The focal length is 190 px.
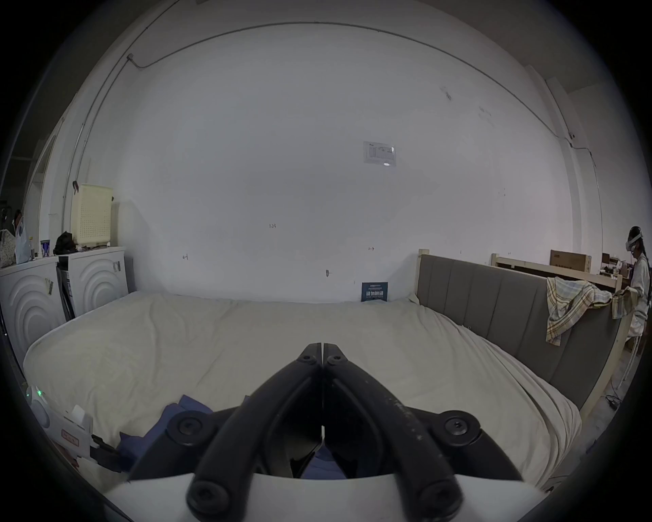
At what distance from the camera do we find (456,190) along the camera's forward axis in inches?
46.20

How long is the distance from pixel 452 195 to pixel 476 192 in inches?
11.27

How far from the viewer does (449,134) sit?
1.114m

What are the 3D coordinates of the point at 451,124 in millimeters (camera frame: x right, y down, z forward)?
(1034, -1129, 1102)

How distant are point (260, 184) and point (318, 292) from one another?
76.5 centimetres

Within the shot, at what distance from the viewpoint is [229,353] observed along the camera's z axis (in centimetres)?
54.1

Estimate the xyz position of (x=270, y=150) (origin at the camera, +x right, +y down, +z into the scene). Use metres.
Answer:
(-0.351, -0.705, 1.061)

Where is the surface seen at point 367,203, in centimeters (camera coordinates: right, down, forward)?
(25.5, -36.1, 114.6)

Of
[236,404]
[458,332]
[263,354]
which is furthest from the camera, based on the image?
[458,332]

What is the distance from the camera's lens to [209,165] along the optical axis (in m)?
1.036

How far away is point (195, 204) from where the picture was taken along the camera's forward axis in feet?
3.483

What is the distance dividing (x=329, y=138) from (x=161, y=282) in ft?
5.165

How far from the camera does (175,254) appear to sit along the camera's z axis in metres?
1.087

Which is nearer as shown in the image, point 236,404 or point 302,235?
point 236,404

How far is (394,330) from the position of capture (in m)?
0.744

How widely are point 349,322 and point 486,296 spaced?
59.4 centimetres

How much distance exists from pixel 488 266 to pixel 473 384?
44.8cm

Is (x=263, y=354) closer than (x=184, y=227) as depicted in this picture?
Yes

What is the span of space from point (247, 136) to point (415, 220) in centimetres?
125.0

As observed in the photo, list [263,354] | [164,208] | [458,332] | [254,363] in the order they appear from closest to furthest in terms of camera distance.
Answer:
[254,363]
[263,354]
[458,332]
[164,208]

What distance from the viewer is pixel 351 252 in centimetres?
117.3

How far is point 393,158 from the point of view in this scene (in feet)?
3.677

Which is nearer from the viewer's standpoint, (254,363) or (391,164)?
(254,363)
